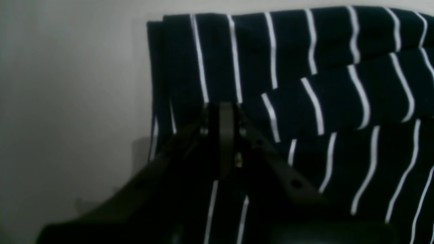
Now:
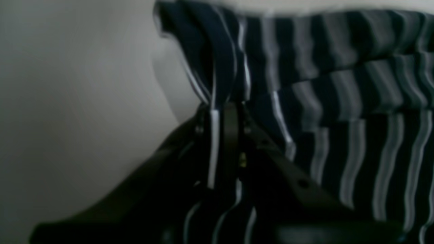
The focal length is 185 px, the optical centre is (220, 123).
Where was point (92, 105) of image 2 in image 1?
[29, 102]
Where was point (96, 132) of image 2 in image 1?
[33, 129]
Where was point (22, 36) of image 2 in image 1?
out of view
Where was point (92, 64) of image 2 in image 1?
[27, 60]
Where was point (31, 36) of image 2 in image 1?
out of view
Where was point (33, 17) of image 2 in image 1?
out of view
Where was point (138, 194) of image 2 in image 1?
on the gripper
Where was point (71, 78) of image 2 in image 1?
[9, 73]
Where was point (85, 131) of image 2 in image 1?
[23, 127]
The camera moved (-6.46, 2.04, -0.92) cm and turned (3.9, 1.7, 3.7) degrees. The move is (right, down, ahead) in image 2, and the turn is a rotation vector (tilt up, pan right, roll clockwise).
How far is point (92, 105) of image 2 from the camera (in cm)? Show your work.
Same point in image 1: (29, 102)
Lens distortion: too large to triangulate
Estimated depth ≈ 17.6 cm
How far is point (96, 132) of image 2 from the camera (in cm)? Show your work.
Same point in image 1: (33, 129)
Lens distortion: small
With the camera's turn undone = (33, 129) rotated by (-3.9, -1.7, -3.7) degrees = (21, 155)
Parallax in x = 21 - 96 = -75 px
Pixels from centre = 21 - 220 = -199 px
Depth = (focal length × move right - pixels from centre × move ahead) / parallax = (185 × (-6.46) - (-199) × (-0.92)) / (-75) = (-1195.1 - 183.08) / (-75) = -1378.18 / (-75) = 18.4 cm
